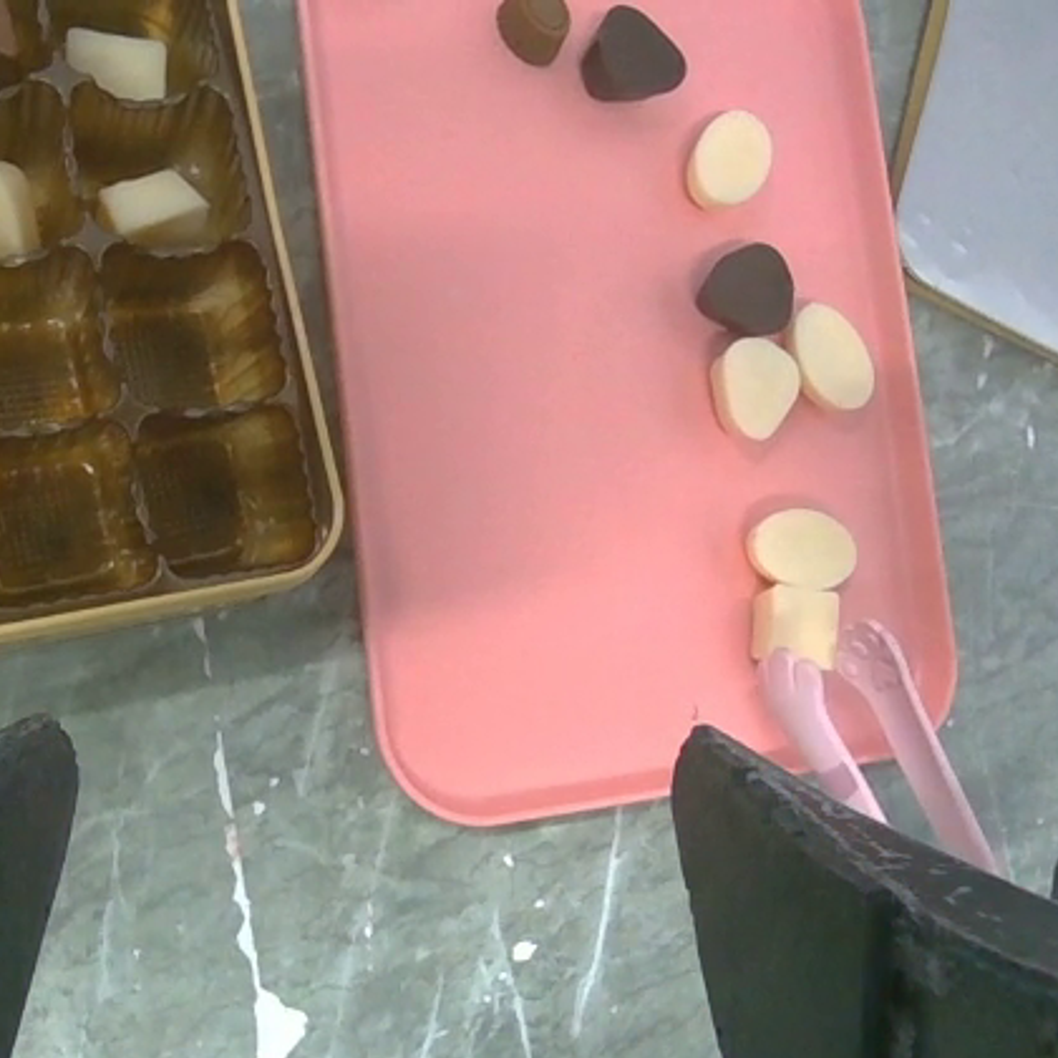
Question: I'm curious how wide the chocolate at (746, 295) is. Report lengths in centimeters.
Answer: 3.3 cm

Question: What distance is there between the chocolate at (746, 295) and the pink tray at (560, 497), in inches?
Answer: 3.8 in

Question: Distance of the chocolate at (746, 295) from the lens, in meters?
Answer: 0.373 m

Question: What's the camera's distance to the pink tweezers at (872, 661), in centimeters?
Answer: 39.1 cm

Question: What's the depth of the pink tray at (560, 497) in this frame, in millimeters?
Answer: 360 mm

